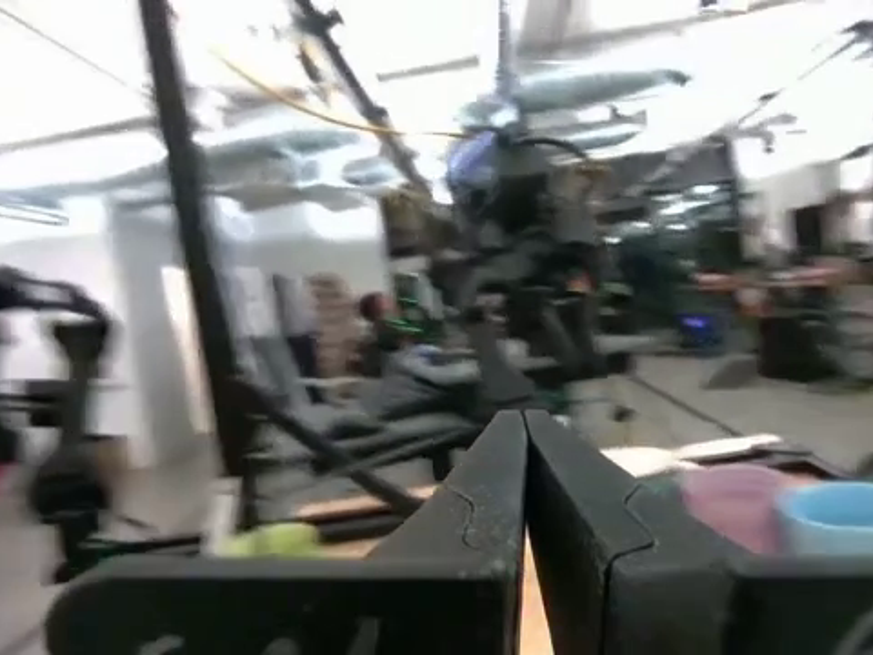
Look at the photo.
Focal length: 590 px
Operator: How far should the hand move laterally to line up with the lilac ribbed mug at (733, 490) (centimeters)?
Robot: 20.6 cm to the right
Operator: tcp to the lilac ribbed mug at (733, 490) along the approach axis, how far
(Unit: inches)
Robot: 12.5 in
